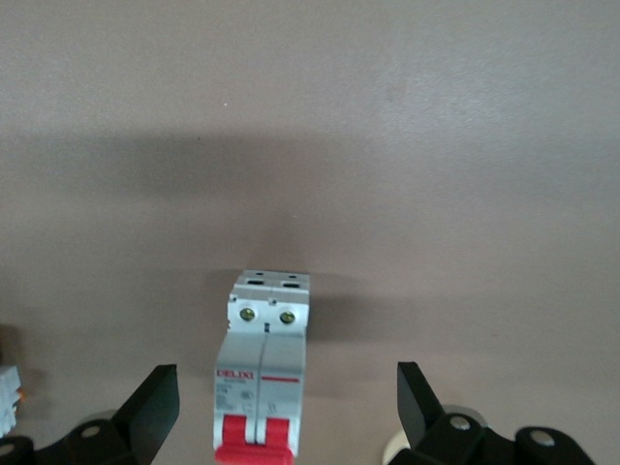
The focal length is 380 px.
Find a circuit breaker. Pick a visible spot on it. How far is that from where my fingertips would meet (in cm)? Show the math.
Where the fingertips would meet: at (287, 370), depth ≈ 16.4 cm
Circuit breaker: at (260, 378), depth ≈ 14.8 cm
Ahead = object depth − fingertip depth = 14.8 − 16.4 = -1.6 cm
Right of the fingertips ≈ -1.0 cm
Down from the fingertips ≈ -0.3 cm
Straight-line distance = √(ahead² + right² + down²) = √((-1.6)² + (-1.0)² + (-0.3)²) = 1.9 cm
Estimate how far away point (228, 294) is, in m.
0.206
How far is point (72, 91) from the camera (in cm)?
17.9
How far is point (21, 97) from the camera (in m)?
0.180
